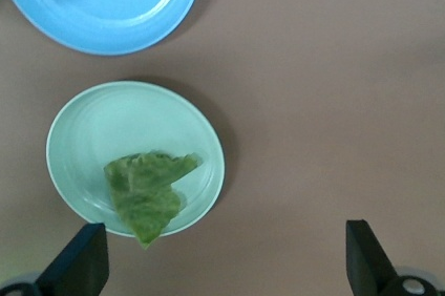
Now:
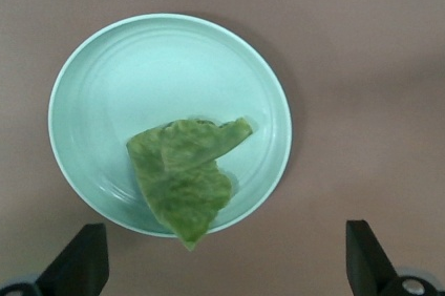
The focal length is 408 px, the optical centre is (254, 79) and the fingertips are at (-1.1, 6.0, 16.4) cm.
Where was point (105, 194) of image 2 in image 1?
[86, 203]
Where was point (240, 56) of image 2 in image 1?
[190, 111]
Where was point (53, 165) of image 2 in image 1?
[46, 175]
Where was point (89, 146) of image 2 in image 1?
[76, 167]
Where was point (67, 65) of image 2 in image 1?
[62, 114]
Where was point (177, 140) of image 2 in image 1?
[140, 169]
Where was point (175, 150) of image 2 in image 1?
[139, 176]
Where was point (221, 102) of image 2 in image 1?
[176, 142]
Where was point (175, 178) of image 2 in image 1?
[138, 195]
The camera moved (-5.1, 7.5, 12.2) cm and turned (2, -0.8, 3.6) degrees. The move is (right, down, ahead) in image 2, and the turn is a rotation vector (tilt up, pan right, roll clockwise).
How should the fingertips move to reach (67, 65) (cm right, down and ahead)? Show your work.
Same point in image 1: (62, 114)
Lens distortion: small
Corrected for the turn = (62, 114) rotated by (-2, 0.8, -3.6) degrees = (71, 140)
Parallax in y = 140 - 65 = 75 px
Pixels from centre = 140 - 79 = 61 px
Depth = (focal length * move down - pixels from centre * move ahead) / parallax = (408 * 7.5 - 61 * 12.2) / 75 = (3060 - 744.2) / 75 = 2315.8 / 75 = 30.9 cm
Right of the camera = (x - centre x) * depth / focal length = (67 - 254) * 30.9 / 408 = -14.2 cm
Down from the camera = (y - centre y) * depth / focal length = (65 - 79) * 30.9 / 408 = -1.1 cm
Offset = (right, down, depth) - fingertips = (-14.2, -1.1, 30.9) - (-1.1, 6.0, 16.4) = (-13.1, -7.1, 14.5) cm
Between the fingers? no
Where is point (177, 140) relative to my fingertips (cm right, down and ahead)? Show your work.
Same point in image 1: (140, 169)
Lens distortion: small
Corrected for the turn = (140, 169) rotated by (-2, 0.8, -3.6) degrees = (152, 191)
Parallax in y = 191 - 140 = 51 px
Pixels from centre = 191 - 79 = 112 px
Depth = (focal length * move down - pixels from centre * move ahead) / parallax = (408 * 7.5 - 112 * 12.2) / 51 = (3060 - 1366.4) / 51 = 1693.6 / 51 = 33.2 cm
Right of the camera = (x - centre x) * depth / focal length = (177 - 254) * 33.2 / 408 = -6.3 cm
Down from the camera = (y - centre y) * depth / focal length = (140 - 79) * 33.2 / 408 = 5.0 cm
Offset = (right, down, depth) - fingertips = (-6.3, 5.0, 33.2) - (-1.1, 6.0, 16.4) = (-5.2, -1.0, 16.8) cm
Between the fingers? no
